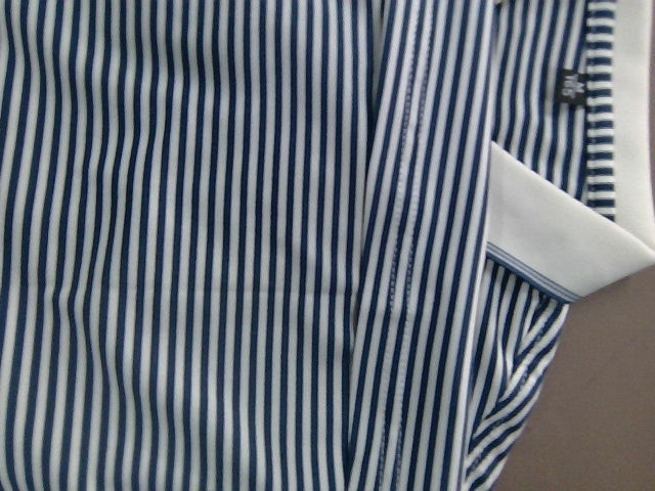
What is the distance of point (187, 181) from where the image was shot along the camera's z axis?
0.19 metres

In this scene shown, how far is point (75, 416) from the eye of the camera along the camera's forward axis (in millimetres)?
183

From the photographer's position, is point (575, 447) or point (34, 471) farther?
point (575, 447)

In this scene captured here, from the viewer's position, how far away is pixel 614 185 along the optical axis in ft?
0.65

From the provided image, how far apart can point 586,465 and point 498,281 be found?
0.293 feet

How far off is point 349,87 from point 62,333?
150 millimetres

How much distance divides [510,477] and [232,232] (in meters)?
0.16

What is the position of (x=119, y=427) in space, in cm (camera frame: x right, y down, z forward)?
(-8.2, 7.2, 18.5)

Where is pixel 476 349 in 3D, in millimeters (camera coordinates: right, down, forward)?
(61, 44, 196)

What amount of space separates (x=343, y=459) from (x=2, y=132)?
0.19 metres

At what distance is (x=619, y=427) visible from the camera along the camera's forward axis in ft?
0.67

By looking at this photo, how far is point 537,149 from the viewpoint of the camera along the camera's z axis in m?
0.20

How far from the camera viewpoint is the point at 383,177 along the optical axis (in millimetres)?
190

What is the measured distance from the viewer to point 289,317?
0.19 meters

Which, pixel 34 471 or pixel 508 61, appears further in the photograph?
pixel 508 61

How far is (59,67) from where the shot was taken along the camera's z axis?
18.7 centimetres

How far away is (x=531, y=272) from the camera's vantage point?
0.19 meters

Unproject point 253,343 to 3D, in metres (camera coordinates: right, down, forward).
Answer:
(-0.030, 0.040, 0.190)

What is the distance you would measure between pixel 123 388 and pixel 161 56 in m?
0.13

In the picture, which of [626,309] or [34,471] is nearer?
[34,471]
